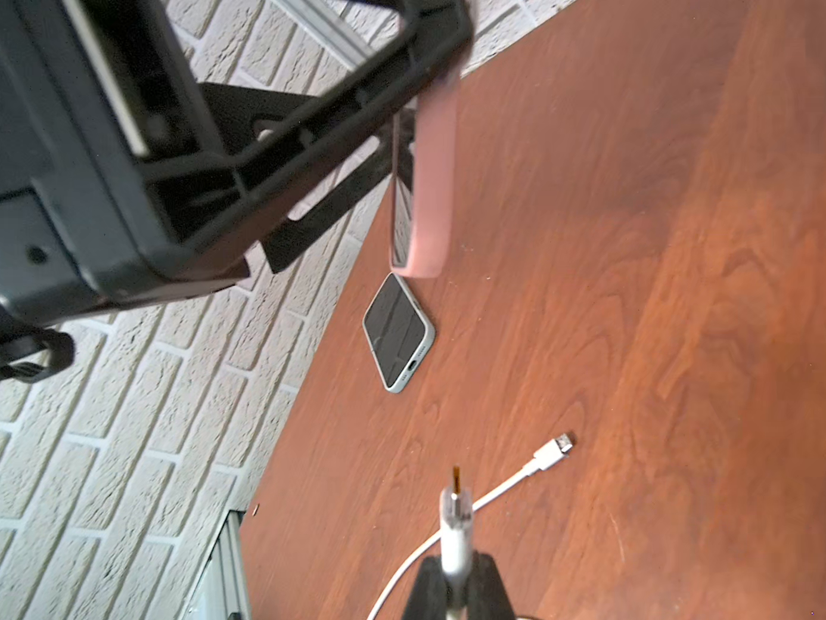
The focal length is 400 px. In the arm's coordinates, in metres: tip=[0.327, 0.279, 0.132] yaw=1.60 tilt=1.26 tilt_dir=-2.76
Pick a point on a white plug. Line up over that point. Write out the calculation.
White plug: at (457, 526)
Going straight down, the gripper lands at: (680, 618)
Error right in the image ≈ 0.013 m, after correcting for the viewing angle (in raw pixels, the point is left of the landing spot)
Error up in the image ≈ 0.007 m
Image right, in the arm's axes = (cos(yaw), sin(yaw)) = (cos(1.60), sin(1.60)) = (-0.029, 1.000)
Image up, in the arm's axes = (-sin(yaw), cos(yaw)) = (-1.000, -0.029)
Move = error right × image right + error up × image up = 0.013 × (-0.029, 1.000) + 0.007 × (-1.000, -0.029) = (-0.007, 0.013) m
New position = tip + move = (0.327, 0.279) + (-0.007, 0.013) = (0.320, 0.292) m
Length of the move = √((-0.007)² + 0.013²) = 0.015 m
Lined up to begin with (within 0.02 m)? 0.015 < 0.02, so yes
